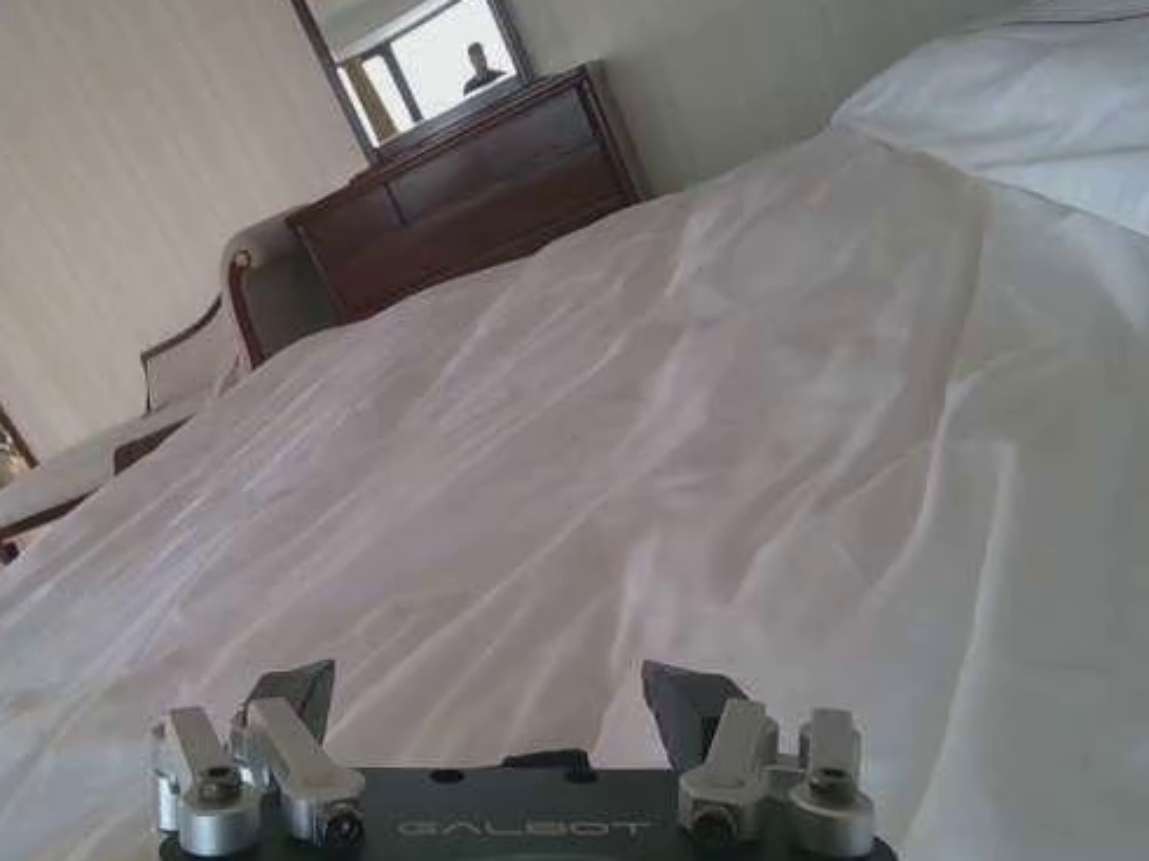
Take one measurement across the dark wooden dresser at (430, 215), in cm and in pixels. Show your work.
Real size ≈ 113.9 cm
Opposite edges: (315, 271), (613, 128)
Size in pixels = sqrt((613 - 315)^2 + (271 - 128)^2) = 331 px
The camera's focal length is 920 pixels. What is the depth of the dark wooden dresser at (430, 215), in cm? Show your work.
Depth = focal length * real size / size in pixels = 920 * 113.9 / 331 = 316.6 cm
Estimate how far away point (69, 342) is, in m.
4.26
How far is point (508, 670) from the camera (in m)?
0.45
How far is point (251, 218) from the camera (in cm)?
377.1
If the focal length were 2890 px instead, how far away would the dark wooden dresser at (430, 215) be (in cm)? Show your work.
Depth = focal length * real size / size in pixels = 2890 * 113.9 / 331 = 994.5 cm
